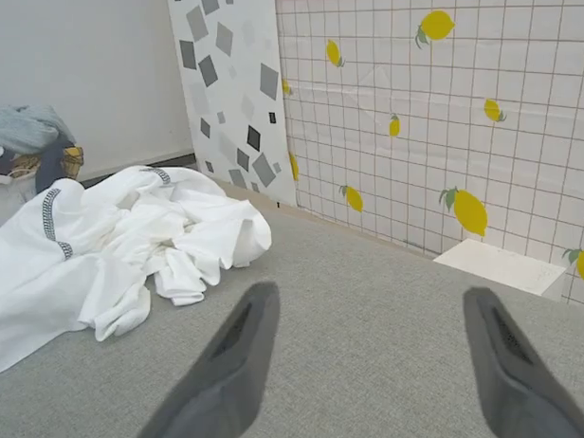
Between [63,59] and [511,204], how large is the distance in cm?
157.7

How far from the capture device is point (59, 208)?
43.5 centimetres

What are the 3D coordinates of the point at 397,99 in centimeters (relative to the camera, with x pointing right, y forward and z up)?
(23.0, 100.4, 25.8)

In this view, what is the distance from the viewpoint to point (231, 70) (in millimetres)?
1412

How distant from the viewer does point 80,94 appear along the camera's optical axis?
5.918ft

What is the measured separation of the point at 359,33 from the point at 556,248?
61.1 cm

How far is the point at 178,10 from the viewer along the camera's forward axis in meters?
1.505

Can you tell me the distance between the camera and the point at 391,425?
259 millimetres

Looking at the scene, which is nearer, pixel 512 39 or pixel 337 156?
pixel 512 39

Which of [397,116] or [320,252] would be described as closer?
[320,252]

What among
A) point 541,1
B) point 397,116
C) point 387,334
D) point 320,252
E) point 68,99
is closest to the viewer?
point 387,334

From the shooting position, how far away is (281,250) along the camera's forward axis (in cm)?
50.3

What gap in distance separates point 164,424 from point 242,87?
1387 millimetres

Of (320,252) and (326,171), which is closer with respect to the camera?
(320,252)

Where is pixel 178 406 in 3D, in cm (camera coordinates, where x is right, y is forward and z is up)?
(-1.8, 7.7, -3.1)

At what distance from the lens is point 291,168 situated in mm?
1351

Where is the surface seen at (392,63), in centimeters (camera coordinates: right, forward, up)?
(21.2, 98.5, 32.5)

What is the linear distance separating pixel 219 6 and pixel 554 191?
1020mm

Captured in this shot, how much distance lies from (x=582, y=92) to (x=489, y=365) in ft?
2.639

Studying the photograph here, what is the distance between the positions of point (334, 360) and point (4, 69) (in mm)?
1733

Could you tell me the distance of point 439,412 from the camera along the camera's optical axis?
10.32 inches

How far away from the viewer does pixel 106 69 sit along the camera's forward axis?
183.2cm

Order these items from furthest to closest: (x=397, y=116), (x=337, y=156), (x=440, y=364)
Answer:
(x=337, y=156) → (x=397, y=116) → (x=440, y=364)
